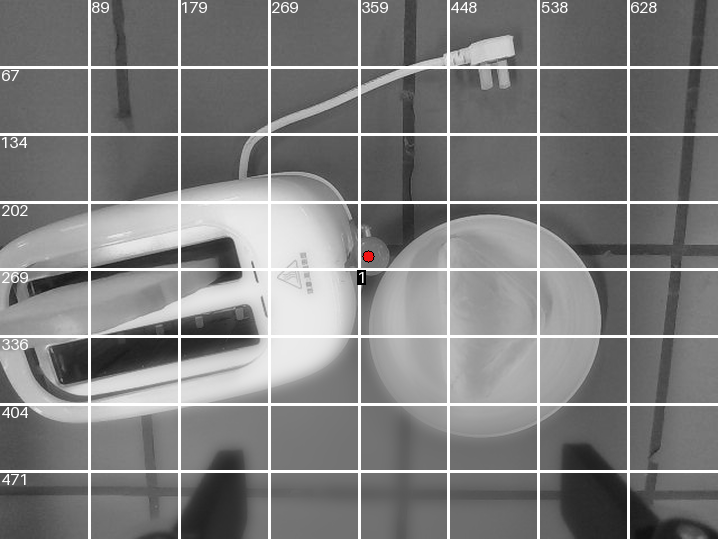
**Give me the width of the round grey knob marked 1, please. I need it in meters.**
0.02

